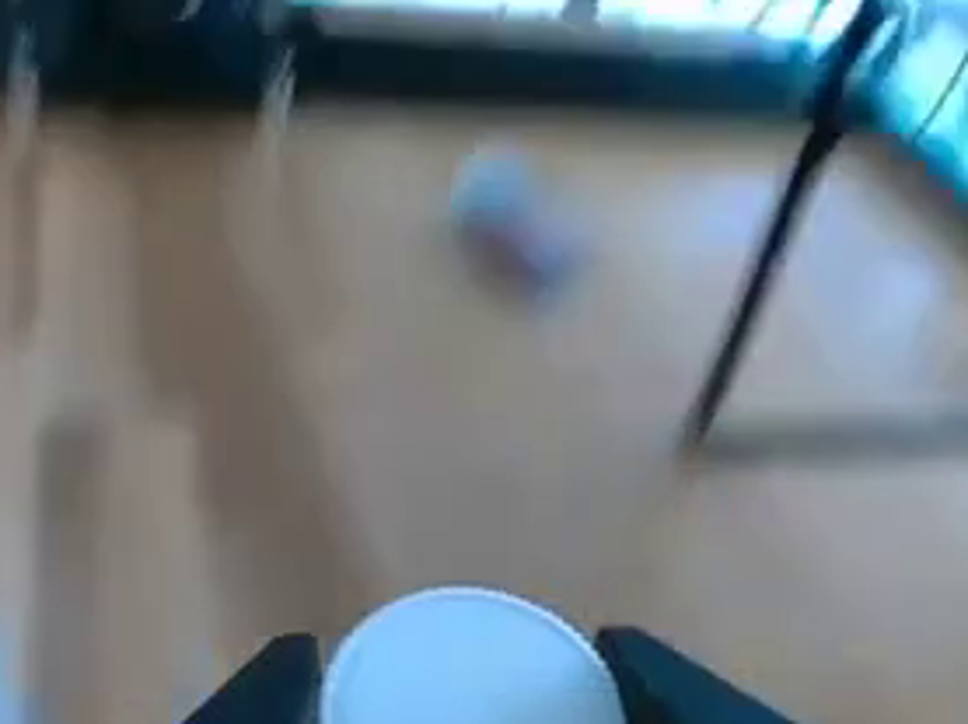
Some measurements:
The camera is 21.0 cm above the floor.
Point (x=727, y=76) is 1.8 cm above the floor.
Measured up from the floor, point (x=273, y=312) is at 0.0 cm.
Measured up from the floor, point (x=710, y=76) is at 1.7 cm.
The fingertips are 12.7 cm off the floor.
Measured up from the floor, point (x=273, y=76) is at 1.6 cm.
